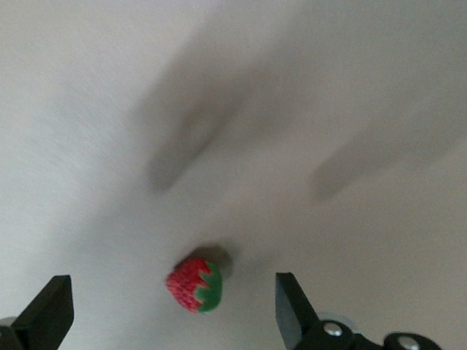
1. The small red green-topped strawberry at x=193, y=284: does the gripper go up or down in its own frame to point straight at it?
down
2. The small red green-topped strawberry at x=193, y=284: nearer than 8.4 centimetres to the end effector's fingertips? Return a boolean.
true
